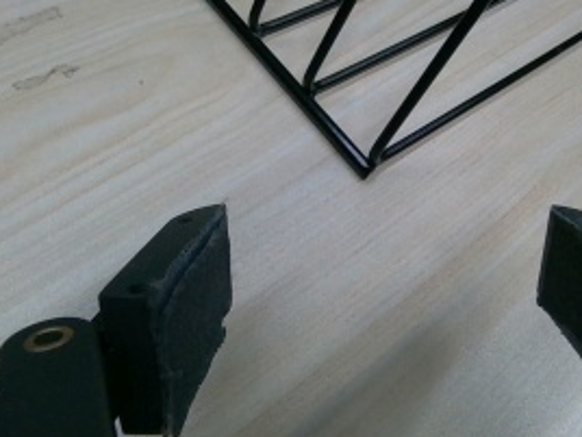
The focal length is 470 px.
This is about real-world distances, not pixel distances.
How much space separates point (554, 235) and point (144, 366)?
0.252ft

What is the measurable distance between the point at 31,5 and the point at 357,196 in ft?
0.42

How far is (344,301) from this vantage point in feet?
0.41

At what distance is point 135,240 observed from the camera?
0.13m

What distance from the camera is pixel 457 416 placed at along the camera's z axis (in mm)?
114

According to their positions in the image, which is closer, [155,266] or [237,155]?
[155,266]

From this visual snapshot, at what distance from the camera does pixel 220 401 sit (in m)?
0.12

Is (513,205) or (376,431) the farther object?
(513,205)

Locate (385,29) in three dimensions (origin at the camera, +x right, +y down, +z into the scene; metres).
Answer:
(0.036, -0.071, 0.173)

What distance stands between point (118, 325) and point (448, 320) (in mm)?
89

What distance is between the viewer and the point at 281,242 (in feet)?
0.44

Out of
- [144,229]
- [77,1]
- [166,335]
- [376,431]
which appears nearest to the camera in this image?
[166,335]

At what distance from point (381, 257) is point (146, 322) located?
0.08 meters

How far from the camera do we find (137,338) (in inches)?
2.64

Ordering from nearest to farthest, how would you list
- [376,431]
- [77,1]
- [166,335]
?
[166,335]
[376,431]
[77,1]

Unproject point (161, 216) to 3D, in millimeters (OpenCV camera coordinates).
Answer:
(-35, -1, 136)

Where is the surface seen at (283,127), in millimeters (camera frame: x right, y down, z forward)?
(-2, -29, 151)

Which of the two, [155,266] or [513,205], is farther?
[513,205]

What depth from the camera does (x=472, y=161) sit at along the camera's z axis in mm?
148

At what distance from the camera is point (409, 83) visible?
16.1cm

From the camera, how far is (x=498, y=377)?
0.12 meters

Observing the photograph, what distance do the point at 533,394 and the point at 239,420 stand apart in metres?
0.07
